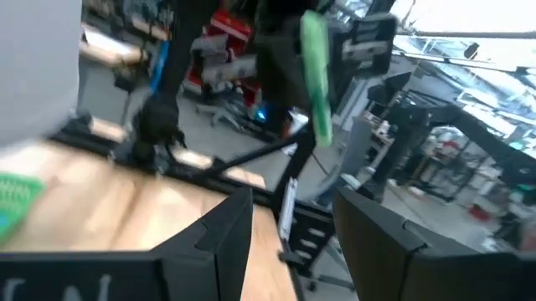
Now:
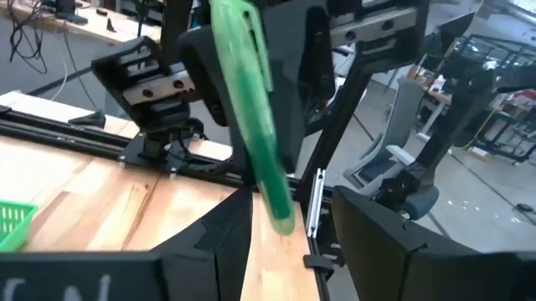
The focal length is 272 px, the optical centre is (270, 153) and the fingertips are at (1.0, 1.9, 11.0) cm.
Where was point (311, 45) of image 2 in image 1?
[334, 57]
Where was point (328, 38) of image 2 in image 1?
[340, 55]
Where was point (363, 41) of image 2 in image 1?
[356, 58]
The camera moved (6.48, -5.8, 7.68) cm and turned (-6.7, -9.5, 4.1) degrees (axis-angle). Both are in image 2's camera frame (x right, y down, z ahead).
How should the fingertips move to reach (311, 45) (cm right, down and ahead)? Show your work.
Same point in image 1: (334, 57)
Lens distortion: small
Without the rotation = (334, 57) rotated by (6.7, 9.5, -4.1) degrees = (380, 6)
Disparity in x = 380 - 311 = 69 px
Pixels from centre = 380 - 270 = 110 px
Depth = (focal length × move right - pixels from centre × move ahead) / disparity = (272 × 6.48 - 110 × 7.68) / 69 = (1762.56 - 844.8) / 69 = 917.76 / 69 = 13.3 cm
Right of the camera = (x - centre x) × depth / focal length = (311 - 270) × 13.3 / 272 = 2.0 cm
Down from the camera = (y - centre y) × depth / focal length = (45 - 153) × 13.3 / 272 = -5.3 cm
Offset = (right, down, depth) - fingertips = (2.0, -5.3, 13.3) - (1.0, 1.9, 11.0) = (1.0, -7.2, 2.3) cm
Between the fingers? no
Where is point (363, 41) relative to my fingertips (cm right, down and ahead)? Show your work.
Same point in image 1: (356, 58)
Lens distortion: small
Without the rotation = (356, 58) rotated by (6.7, 9.5, -4.1) degrees = (406, 4)
Disparity in x = 406 - 363 = 43 px
Pixels from centre = 406 - 270 = 136 px
Depth = (focal length × move right - pixels from centre × move ahead) / disparity = (272 × 6.48 - 136 × 7.68) / 43 = (1762.56 - 1044.48) / 43 = 718.08 / 43 = 16.7 cm
Right of the camera = (x - centre x) × depth / focal length = (363 - 270) × 16.7 / 272 = 5.7 cm
Down from the camera = (y - centre y) × depth / focal length = (41 - 153) × 16.7 / 272 = -6.9 cm
Offset = (right, down, depth) - fingertips = (5.7, -6.9, 16.7) - (1.0, 1.9, 11.0) = (4.7, -8.8, 5.7) cm
Between the fingers? no
